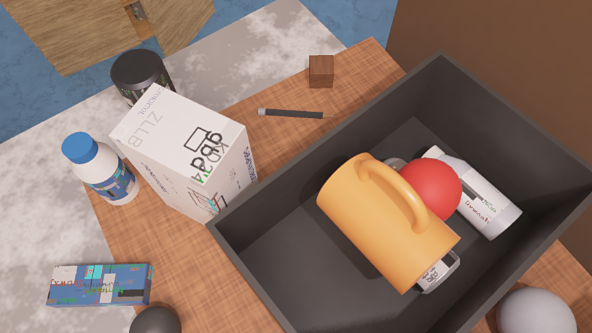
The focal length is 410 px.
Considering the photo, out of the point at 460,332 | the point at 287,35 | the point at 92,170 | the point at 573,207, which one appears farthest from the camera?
the point at 287,35

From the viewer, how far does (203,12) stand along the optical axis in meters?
1.799

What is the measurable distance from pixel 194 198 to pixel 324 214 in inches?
6.41

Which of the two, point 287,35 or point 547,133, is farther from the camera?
point 287,35

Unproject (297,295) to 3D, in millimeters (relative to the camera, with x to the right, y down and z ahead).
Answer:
(2, 137, 436)

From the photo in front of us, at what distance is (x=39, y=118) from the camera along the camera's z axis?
5.390 ft

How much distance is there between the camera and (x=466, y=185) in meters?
0.441

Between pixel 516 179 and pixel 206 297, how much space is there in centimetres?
36.2

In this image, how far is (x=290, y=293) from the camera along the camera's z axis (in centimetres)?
43.7

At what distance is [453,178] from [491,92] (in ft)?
0.334

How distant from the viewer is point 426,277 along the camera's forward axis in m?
0.398

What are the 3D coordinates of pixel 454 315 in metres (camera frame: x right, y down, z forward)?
(0.145, 0.136, 0.374)

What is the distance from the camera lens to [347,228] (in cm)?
34.7

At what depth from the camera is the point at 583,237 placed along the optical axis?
796mm

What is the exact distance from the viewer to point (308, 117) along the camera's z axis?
1.743 ft

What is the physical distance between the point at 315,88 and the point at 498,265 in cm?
30.9

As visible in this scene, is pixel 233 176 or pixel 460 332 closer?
pixel 460 332
